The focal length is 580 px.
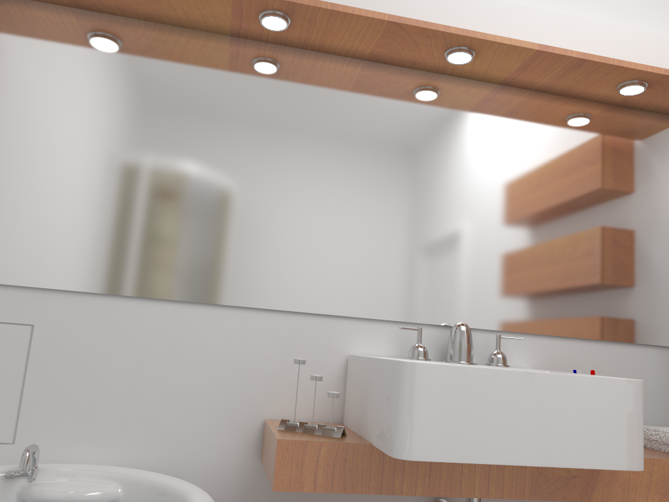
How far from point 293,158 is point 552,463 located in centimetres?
116

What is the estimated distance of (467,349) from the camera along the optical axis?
1.81 m

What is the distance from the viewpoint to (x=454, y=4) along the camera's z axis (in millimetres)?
1960

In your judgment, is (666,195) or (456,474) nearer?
(456,474)

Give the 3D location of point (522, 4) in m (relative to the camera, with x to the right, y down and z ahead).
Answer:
(0.71, -0.93, 2.18)

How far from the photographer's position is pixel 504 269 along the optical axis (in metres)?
2.00

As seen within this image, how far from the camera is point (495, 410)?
1.35m

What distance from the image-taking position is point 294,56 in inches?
77.0

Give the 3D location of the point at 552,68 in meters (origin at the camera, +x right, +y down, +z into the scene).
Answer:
(0.74, -0.62, 1.96)

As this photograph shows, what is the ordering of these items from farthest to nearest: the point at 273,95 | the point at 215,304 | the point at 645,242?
the point at 645,242 > the point at 273,95 > the point at 215,304

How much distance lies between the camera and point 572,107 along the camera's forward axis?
7.06 feet

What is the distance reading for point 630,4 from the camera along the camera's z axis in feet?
7.50

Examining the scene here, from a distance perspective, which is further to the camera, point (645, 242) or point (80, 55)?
point (645, 242)

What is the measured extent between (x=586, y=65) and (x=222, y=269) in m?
1.37

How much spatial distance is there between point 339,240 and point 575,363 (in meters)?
0.93

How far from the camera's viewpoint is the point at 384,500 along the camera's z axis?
71.3 inches

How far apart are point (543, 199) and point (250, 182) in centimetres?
104

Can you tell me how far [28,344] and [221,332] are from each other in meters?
0.55

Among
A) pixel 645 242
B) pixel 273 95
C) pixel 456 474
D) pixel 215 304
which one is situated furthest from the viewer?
pixel 645 242

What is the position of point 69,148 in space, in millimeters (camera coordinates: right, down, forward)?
(-806, -311, 1762)

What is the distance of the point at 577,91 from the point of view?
210cm

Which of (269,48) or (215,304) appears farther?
(269,48)

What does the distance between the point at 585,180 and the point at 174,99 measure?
1469 mm
